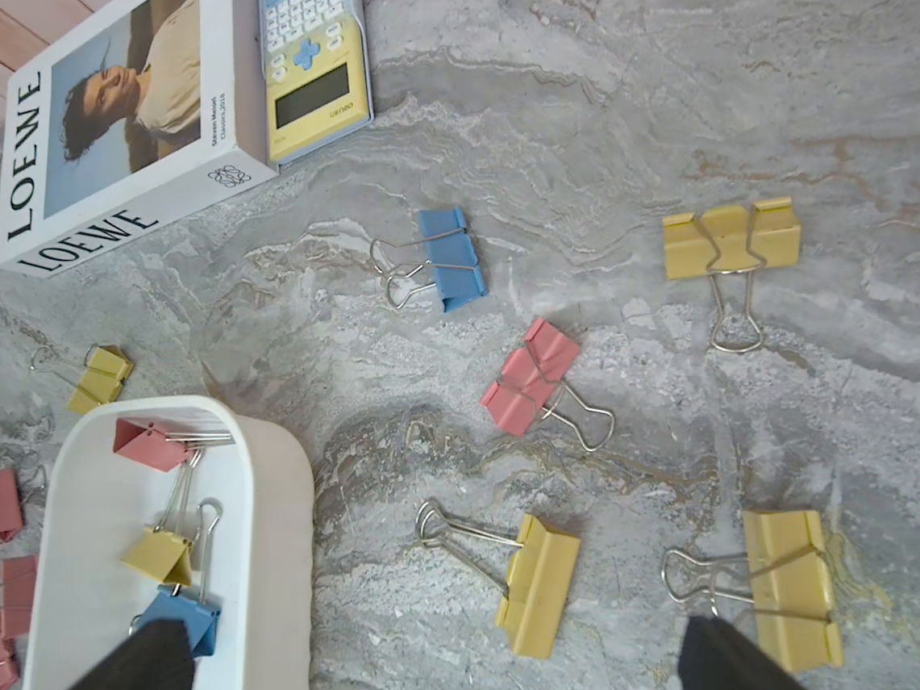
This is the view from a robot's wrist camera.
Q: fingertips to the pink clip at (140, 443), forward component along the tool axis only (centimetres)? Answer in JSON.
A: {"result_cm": 20.1}
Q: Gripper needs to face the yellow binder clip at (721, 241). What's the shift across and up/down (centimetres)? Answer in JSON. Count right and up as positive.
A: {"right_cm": 11.7, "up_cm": 2.0}
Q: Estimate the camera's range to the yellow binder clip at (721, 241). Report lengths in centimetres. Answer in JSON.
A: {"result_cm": 22.8}
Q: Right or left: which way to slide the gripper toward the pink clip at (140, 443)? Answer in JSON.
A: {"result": "left"}
